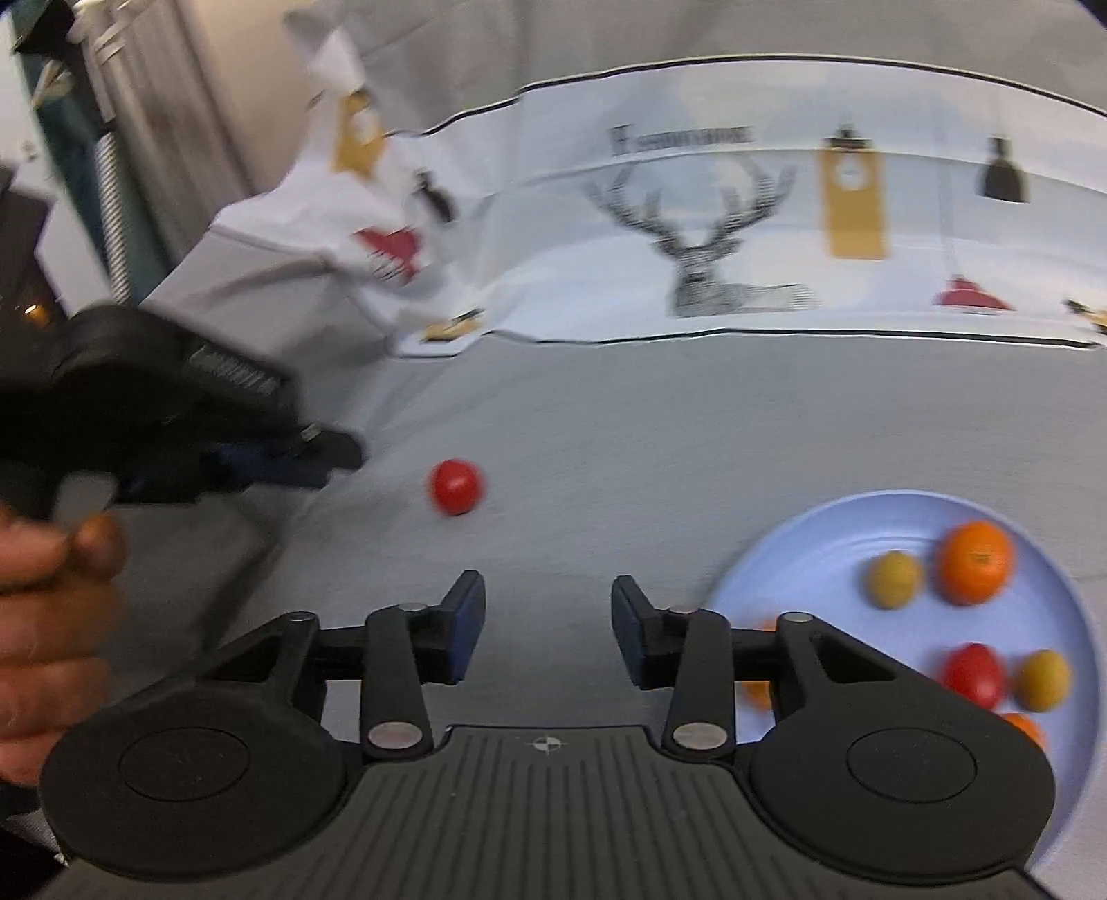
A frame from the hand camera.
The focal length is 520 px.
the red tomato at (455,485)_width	0.032 m
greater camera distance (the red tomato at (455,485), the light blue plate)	the red tomato
